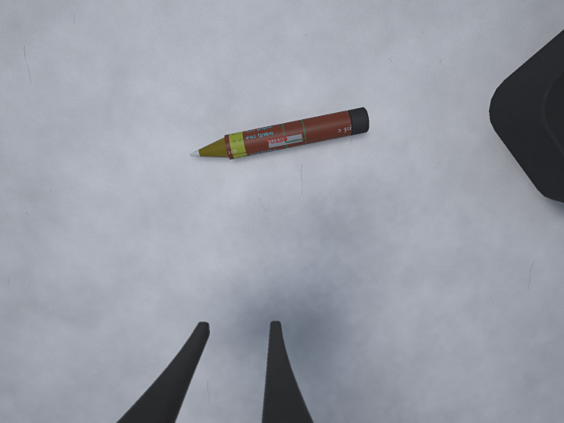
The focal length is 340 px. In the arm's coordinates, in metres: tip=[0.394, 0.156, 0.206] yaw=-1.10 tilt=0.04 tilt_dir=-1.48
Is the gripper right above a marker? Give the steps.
Marker: at (288, 135)
Where the gripper would land: (257, 226)
Error right in the image: about 0.026 m
Error up in the image: about 0.070 m
Image right, in the arm's axes = (cos(yaw), sin(yaw)) = (cos(-1.10), sin(-1.10)) = (0.454, -0.891)
Image up, in the arm's axes = (-sin(yaw), cos(yaw)) = (0.891, 0.454)
Move = error right * image right + error up * image up = 0.026 * (0.454, -0.891) + 0.070 * (0.891, 0.454) = (0.074, 0.009) m
New position = tip + move = (0.394, 0.156) + (0.074, 0.009) = (0.468, 0.165) m
Length of the move = sqrt(0.074^2 + 0.009^2) = 0.075 m
Lined up (within 0.02 m)? 0.075 >= 0.02, so no
